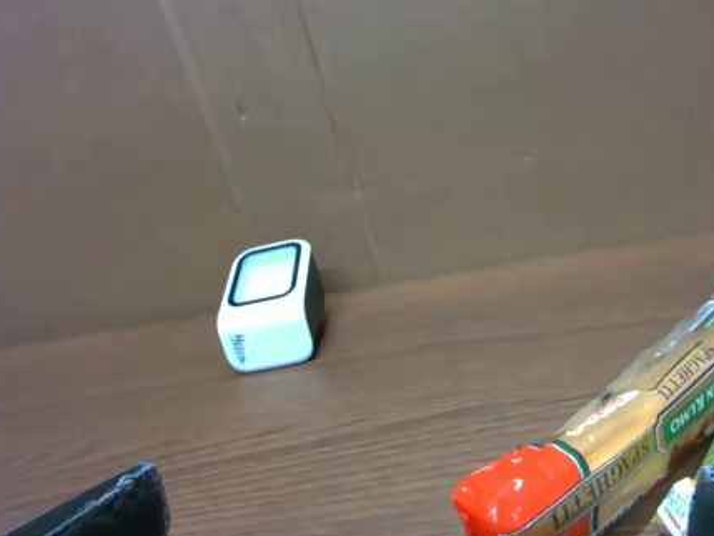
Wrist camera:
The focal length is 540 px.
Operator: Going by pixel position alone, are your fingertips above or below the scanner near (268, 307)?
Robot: below
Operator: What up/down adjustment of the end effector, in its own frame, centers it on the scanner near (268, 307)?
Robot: down: 5.9 in
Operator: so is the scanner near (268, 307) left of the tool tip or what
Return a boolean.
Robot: true
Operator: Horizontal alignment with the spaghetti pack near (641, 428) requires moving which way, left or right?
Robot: right
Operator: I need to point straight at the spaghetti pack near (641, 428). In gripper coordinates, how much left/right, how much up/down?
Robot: right: 4.3 in, down: 4.1 in
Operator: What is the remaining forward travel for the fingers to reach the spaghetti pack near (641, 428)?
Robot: approx. 5.9 in
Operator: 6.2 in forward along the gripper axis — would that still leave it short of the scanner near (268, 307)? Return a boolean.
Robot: true
